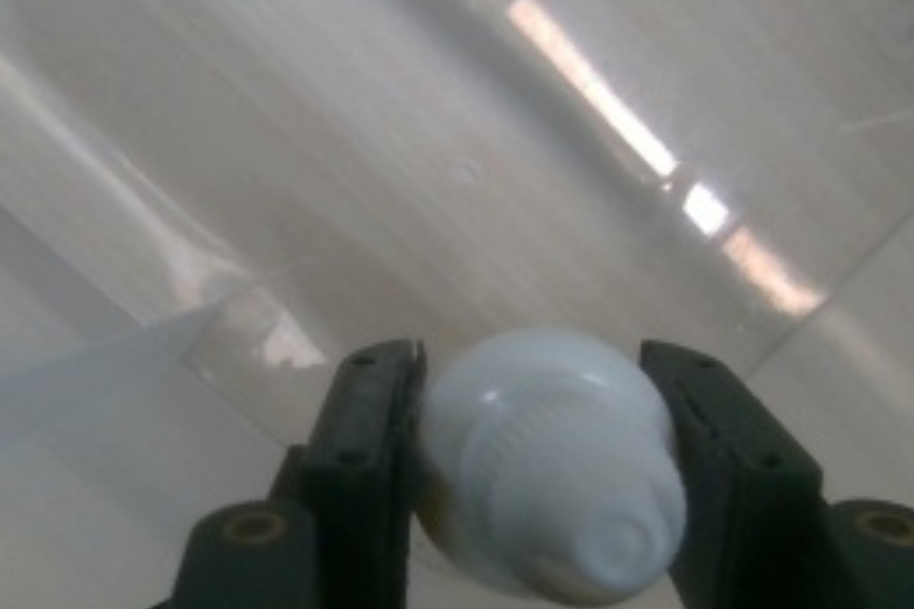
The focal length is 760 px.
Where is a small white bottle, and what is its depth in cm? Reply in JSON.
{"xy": [555, 498], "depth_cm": 7.0}
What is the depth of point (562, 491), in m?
0.070
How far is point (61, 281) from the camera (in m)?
0.159
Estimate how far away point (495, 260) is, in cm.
15.8
